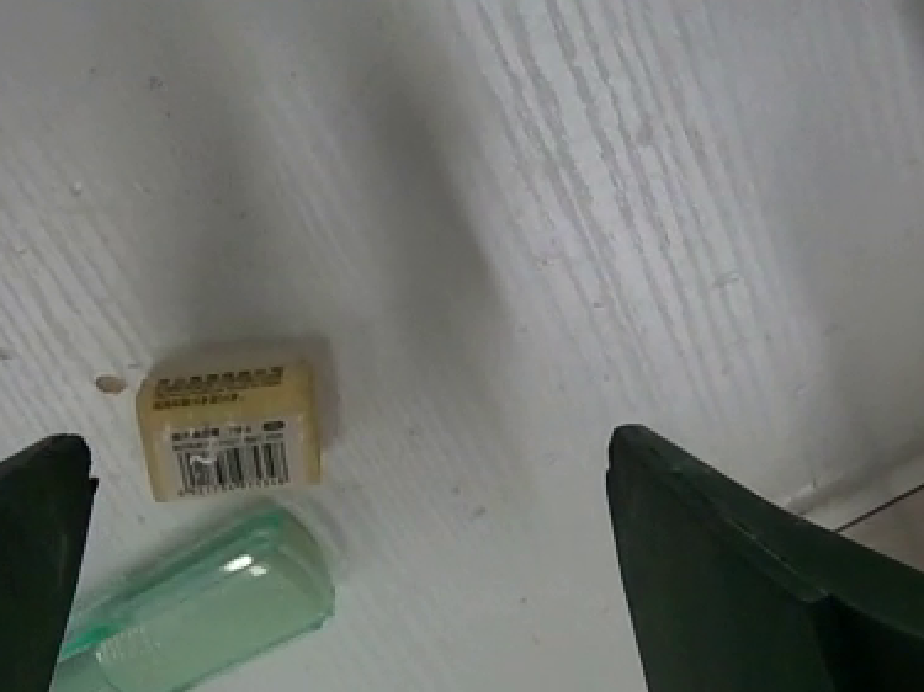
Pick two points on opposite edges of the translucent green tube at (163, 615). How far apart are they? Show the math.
True span ≈ 2.5 cm
Edge pixels: (144, 573), (195, 683)
Span in the image = √((195 − 144)² + (683 − 573)²) = 121 px
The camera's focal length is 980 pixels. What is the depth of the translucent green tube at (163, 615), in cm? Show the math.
Distance = focal length × true span / span in the image = 980 × 2.5 / 121 = 20.2 cm
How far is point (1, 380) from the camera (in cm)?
18.8
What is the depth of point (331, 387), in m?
0.192
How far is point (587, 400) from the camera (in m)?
0.196
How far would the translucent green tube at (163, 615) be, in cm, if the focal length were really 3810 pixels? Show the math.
Distance = focal length × true span / span in the image = 3810 × 2.5 / 121 = 78.7 cm
